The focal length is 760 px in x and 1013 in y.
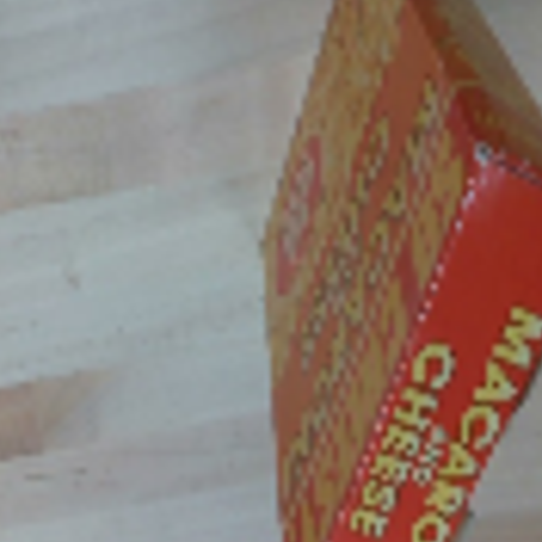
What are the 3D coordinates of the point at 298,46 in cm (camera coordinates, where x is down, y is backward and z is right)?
(-7.1, -32.1, 1.2)

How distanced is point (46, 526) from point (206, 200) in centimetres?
16.7

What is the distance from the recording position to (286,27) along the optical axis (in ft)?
1.042

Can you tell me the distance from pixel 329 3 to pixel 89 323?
0.521 feet

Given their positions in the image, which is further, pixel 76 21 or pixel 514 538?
pixel 514 538

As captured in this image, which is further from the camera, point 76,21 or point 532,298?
point 76,21

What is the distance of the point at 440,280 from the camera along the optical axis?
185mm

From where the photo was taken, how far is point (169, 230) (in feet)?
1.143

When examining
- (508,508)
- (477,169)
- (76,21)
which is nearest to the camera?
(477,169)

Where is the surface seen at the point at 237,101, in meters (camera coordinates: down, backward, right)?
(-0.055, -0.328, -0.015)

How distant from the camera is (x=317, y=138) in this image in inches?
11.77

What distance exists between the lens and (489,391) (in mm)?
196

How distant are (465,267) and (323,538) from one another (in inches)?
2.78

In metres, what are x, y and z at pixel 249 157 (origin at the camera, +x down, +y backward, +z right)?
(-0.038, -0.338, -0.010)

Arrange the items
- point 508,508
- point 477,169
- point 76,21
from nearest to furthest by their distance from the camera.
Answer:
point 477,169 < point 76,21 < point 508,508

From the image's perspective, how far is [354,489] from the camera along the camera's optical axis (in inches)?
8.13

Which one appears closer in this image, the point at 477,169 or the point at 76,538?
the point at 477,169

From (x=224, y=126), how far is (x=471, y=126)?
0.543 ft

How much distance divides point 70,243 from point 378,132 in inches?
6.54

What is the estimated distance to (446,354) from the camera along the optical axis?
0.627ft

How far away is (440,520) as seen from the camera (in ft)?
0.694

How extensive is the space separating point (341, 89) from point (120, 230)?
121mm

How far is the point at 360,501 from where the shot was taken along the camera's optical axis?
0.208 m
